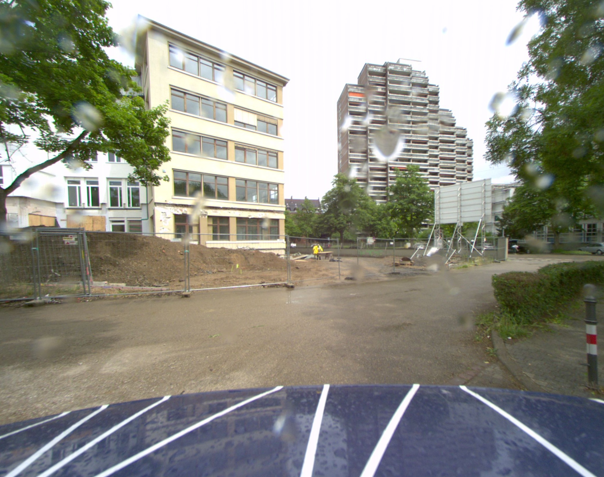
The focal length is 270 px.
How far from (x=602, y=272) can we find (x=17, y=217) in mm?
40296

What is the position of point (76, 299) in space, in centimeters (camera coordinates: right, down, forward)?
(-646, 179, 833)

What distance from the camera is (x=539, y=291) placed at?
15.0 ft

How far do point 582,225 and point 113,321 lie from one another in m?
55.6

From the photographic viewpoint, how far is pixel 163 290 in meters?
10.6

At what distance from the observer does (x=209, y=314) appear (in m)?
6.99

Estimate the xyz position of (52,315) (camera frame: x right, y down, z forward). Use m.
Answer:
(-6.15, 1.94, 7.19)

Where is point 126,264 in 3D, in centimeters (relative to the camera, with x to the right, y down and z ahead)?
(-765, 121, 1252)

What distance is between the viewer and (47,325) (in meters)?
6.35

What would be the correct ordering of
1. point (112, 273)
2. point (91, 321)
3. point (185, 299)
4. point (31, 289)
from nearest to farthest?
point (91, 321) < point (185, 299) < point (31, 289) < point (112, 273)

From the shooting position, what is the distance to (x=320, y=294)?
911 cm

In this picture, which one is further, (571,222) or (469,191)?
(571,222)

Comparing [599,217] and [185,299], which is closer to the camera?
[185,299]

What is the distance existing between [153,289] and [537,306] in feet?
39.8

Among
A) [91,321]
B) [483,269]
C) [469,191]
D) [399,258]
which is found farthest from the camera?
[399,258]

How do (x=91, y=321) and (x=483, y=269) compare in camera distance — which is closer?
(x=91, y=321)

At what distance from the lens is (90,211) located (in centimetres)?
3027

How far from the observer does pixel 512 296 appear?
4217 mm

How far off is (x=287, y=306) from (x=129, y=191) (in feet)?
97.0

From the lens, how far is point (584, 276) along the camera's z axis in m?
6.27

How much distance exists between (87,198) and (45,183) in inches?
125

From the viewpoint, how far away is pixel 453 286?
1045 centimetres

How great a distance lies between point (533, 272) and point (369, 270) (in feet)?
32.1
